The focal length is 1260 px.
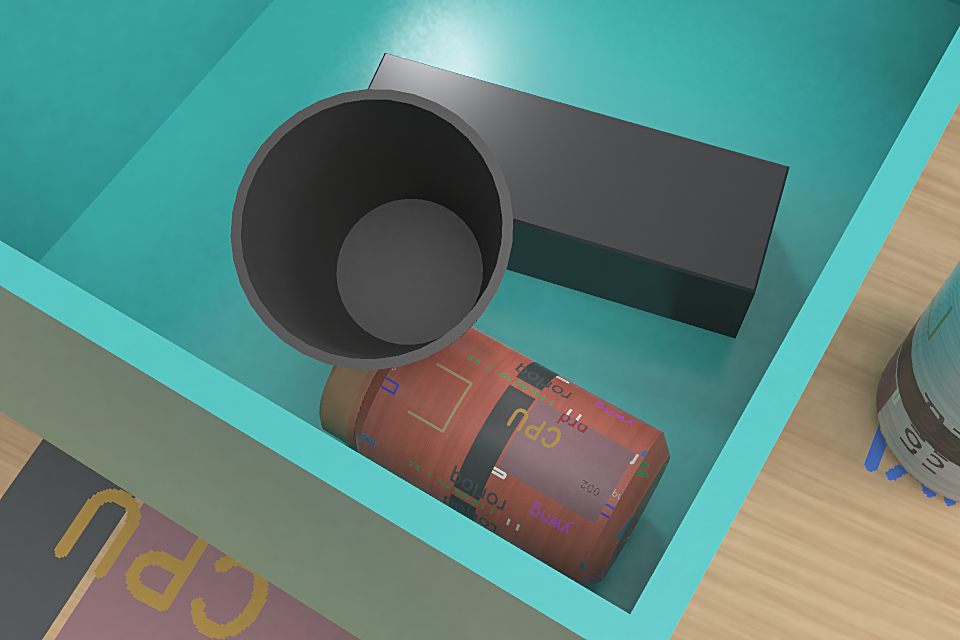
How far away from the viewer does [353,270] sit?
43.5cm

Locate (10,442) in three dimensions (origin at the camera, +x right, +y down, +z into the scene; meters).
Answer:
(-0.181, 0.047, 0.486)

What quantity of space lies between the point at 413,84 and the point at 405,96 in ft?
0.513

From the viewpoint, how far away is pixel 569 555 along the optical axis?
42.0cm

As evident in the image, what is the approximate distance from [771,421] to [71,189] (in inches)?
12.74

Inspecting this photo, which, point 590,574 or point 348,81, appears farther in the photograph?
point 348,81

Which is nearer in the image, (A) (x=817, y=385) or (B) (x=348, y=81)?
(A) (x=817, y=385)

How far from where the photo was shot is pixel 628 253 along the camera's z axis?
0.480 meters

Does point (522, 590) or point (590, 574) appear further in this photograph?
point (590, 574)

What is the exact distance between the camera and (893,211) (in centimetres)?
33.9

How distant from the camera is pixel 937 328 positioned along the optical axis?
1.410ft

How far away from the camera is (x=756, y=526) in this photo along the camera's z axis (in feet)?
1.558

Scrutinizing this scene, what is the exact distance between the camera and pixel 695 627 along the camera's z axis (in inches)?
18.00

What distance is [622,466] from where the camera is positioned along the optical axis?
1.365 ft

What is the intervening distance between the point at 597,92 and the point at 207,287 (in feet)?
0.629

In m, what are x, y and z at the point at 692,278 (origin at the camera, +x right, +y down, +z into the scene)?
(0.080, -0.016, 0.478)

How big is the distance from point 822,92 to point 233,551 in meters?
0.324
